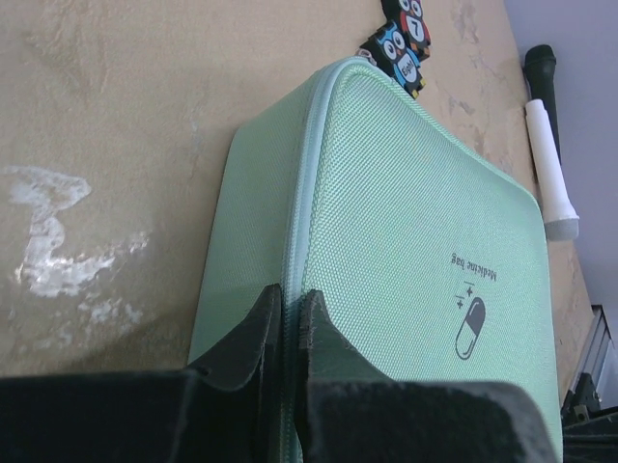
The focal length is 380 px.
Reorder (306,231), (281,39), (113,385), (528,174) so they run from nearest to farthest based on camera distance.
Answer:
(113,385) < (306,231) < (281,39) < (528,174)

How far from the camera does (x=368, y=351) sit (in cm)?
16.0

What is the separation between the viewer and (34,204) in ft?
0.529

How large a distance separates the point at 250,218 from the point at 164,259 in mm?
56

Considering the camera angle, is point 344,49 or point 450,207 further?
point 344,49

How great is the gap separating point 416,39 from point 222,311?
0.339 metres

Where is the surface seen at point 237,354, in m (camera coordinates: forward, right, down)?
(0.084, -0.017, 0.027)

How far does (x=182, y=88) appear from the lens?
21.7cm

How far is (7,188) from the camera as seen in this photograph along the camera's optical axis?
156 mm

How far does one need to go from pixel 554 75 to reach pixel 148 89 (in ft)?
2.322

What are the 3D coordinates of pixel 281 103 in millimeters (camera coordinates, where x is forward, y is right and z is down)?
(187, -17, -65)

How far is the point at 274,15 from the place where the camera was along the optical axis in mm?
276

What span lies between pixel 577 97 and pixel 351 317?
706mm

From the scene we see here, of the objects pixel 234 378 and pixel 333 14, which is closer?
pixel 234 378

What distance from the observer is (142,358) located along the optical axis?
180mm

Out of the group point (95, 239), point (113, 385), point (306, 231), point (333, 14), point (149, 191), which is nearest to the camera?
point (113, 385)

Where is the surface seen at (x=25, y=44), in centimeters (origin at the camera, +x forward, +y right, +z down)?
(16.9, -13.1, -8.6)

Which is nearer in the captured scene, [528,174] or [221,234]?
[221,234]

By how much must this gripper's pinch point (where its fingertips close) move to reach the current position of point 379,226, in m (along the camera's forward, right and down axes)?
(0.023, 0.037, -0.028)

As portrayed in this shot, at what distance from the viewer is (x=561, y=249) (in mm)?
642

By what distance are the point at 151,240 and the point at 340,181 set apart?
0.340 ft

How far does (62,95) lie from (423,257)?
0.191 meters

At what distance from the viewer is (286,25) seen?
0.282 meters

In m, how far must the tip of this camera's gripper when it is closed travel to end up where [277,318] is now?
0.031

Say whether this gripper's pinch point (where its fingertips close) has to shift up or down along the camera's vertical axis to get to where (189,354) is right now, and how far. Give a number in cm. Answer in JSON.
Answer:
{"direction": "down", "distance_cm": 3.7}

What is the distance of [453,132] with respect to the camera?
436 millimetres

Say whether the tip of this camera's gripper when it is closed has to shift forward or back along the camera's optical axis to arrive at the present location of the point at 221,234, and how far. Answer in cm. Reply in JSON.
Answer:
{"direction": "forward", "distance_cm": 4.7}
